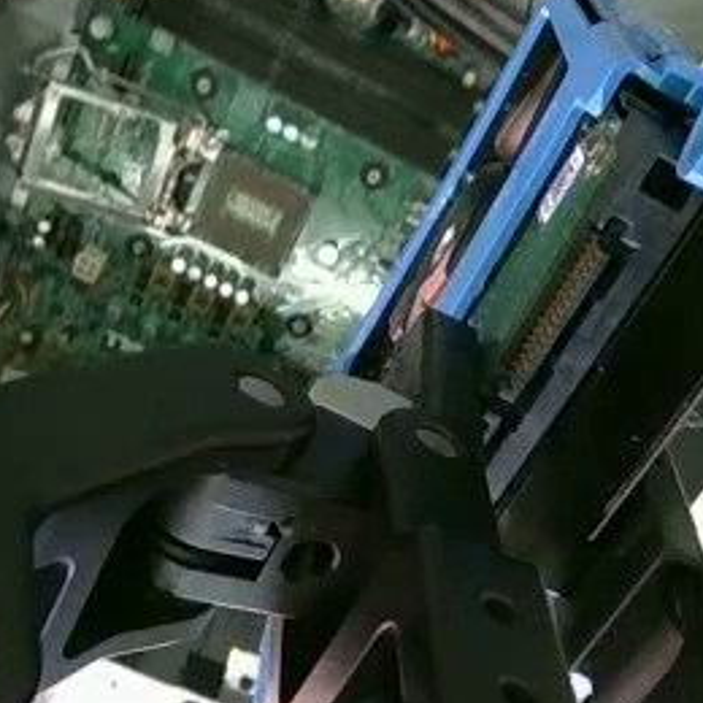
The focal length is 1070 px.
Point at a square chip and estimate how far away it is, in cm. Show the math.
Pixel: (250, 217)
Edges: (206, 190), (295, 237)
Size in pixels = sqrt((295 - 206)^2 + (237 - 190)^2) = 101 px
Physical size ≈ 4.0 cm
Depth = focal length * physical size / size in pixels = 1070 * 4.0 / 101 = 42.4 cm
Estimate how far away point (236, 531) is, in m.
0.11
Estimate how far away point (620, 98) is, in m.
0.13
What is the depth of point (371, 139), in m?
0.42
